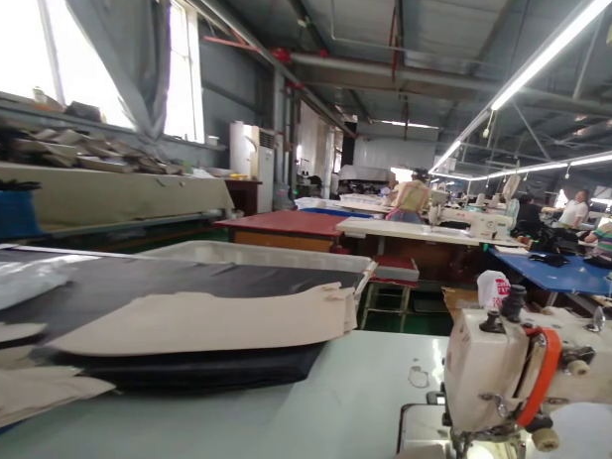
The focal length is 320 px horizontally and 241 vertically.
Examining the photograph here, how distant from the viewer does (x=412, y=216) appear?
339.8 centimetres

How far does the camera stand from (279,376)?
0.406 meters

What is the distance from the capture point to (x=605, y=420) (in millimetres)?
259

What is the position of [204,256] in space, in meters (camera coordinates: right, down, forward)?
(-0.443, 0.188, 1.951)

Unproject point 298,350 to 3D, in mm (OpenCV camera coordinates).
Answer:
(-16, 210, 451)

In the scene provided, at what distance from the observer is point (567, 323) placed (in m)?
0.201

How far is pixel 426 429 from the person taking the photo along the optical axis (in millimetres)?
313

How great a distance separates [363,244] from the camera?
2399mm

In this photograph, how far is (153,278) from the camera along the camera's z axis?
852mm

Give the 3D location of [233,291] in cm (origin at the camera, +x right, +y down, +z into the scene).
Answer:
(-12.9, 16.0, 73.3)

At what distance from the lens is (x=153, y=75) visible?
516.3cm

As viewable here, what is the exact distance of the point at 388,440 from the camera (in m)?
0.309
